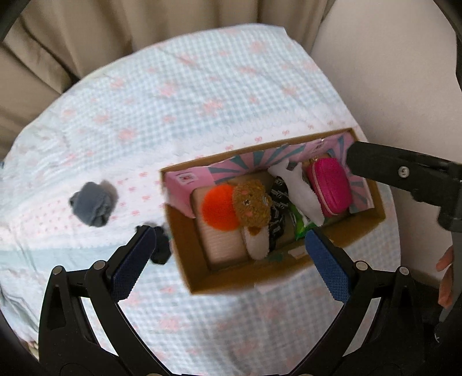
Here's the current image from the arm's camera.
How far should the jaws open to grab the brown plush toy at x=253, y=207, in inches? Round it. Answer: 2 inches
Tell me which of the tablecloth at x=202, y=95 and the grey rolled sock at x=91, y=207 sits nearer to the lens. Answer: The grey rolled sock
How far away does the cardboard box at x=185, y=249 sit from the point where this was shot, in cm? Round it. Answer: 22 centimeters
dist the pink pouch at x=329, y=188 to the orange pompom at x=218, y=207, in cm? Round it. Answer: 18 centimeters
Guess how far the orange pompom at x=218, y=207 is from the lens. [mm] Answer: 265 millimeters
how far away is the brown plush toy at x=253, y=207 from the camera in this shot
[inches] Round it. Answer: 9 inches
